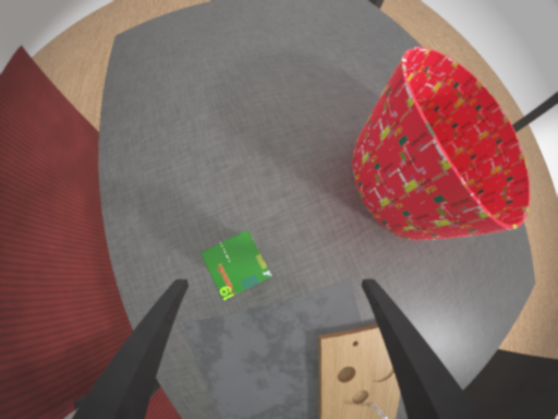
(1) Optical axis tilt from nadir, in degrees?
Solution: 15
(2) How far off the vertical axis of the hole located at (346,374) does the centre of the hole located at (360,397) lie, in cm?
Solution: 4.9
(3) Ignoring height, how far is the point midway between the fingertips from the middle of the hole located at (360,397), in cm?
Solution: 20.9
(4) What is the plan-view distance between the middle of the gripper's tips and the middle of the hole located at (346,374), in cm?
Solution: 16.0
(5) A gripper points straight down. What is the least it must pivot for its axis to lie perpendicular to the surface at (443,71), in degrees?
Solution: 87
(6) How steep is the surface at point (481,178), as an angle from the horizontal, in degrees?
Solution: 85
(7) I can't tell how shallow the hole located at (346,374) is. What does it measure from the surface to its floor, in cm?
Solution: 1.2
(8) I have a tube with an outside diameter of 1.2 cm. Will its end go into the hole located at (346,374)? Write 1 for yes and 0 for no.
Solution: 1
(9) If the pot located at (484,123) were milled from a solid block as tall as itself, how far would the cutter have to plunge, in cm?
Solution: 14.9
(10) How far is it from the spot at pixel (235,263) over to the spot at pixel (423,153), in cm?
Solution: 16.3
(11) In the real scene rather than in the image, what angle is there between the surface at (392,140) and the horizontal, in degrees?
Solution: 86
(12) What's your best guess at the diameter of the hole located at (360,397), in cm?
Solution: 2.4
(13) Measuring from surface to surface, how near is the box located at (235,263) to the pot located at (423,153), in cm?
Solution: 14.1
